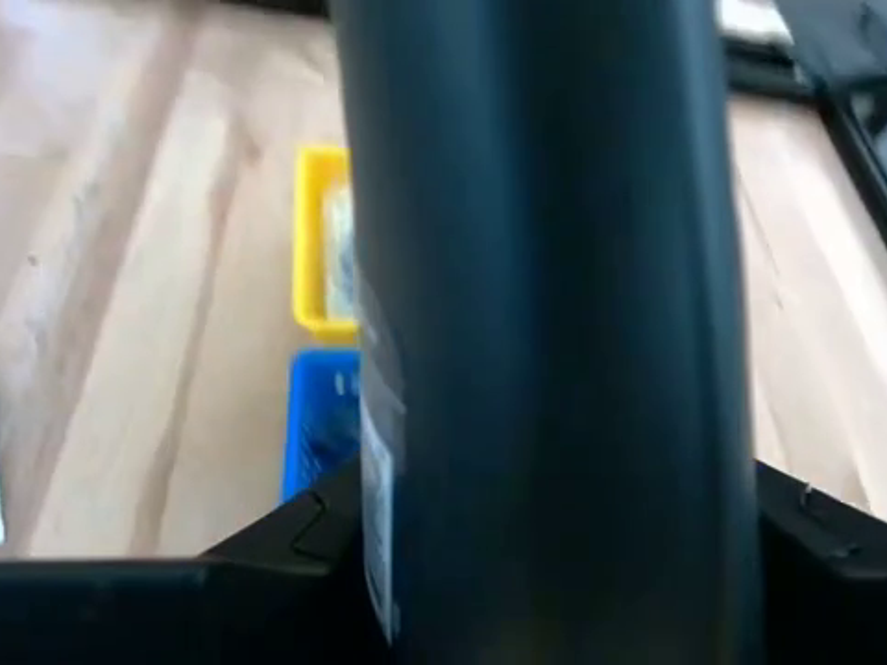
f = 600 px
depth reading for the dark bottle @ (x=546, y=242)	5.4 centimeters
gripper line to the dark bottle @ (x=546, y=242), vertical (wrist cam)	up: 4.5 centimeters
